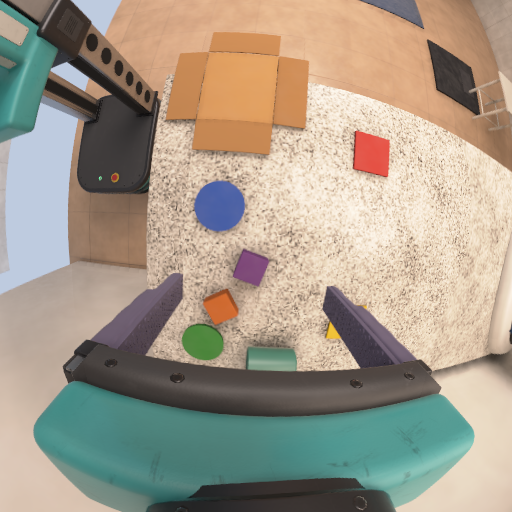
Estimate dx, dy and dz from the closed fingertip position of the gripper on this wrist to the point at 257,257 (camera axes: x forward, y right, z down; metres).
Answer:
(0.195, 0.004, -0.030)

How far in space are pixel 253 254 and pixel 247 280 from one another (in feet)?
0.153

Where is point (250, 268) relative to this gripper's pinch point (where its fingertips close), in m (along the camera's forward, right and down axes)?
(0.199, -0.008, -0.011)

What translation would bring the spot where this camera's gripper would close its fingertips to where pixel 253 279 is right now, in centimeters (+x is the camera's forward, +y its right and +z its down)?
(20.3, -0.3, 0.8)

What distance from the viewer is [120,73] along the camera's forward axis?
1.881 feet

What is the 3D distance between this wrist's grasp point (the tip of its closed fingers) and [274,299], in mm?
252

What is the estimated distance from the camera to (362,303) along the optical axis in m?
0.459

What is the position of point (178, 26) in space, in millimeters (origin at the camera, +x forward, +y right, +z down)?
(1011, -542, -1606)

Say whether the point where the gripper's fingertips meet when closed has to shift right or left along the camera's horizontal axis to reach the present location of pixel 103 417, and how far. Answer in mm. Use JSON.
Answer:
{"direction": "left", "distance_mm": 37}

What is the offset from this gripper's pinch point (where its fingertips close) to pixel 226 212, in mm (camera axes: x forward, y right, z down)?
(199, -51, -109)

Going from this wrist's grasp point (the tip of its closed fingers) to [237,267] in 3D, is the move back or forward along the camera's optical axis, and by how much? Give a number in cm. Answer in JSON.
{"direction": "forward", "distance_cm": 19.8}

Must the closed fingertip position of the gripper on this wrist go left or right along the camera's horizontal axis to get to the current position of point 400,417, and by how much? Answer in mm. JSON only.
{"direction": "right", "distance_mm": 43}

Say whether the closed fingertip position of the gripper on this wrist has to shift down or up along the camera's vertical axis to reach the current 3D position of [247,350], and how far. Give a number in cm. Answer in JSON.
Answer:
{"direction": "down", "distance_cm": 16.6}

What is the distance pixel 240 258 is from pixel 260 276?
0.155 feet

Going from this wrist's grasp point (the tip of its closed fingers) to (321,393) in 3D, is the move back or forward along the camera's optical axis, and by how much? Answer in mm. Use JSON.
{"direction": "back", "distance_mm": 144}

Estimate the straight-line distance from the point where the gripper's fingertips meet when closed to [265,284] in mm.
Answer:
239

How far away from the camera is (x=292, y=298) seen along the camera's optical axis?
0.451 m

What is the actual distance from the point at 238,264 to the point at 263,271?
0.045m

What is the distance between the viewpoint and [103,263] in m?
1.354

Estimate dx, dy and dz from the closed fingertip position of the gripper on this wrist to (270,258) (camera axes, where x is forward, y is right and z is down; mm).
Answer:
(227, 28, -28)
